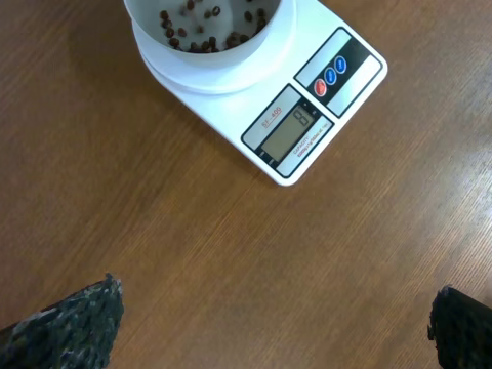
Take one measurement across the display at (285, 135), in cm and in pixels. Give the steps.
True size: about 5.1 cm
Opposite edges: (269, 154), (307, 112)
Apparent size = sqrt((307 - 269)^2 + (154 - 112)^2) = 57 px
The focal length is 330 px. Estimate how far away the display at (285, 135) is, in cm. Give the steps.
Depth = focal length * true size / apparent size = 330 * 5.1 / 57 = 29.5 cm
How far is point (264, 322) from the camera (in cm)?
29.4
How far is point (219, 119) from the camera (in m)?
0.291
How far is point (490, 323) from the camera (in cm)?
7.4
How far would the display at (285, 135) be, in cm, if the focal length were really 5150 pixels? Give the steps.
Depth = focal length * true size / apparent size = 5150 * 5.1 / 57 = 460.8 cm
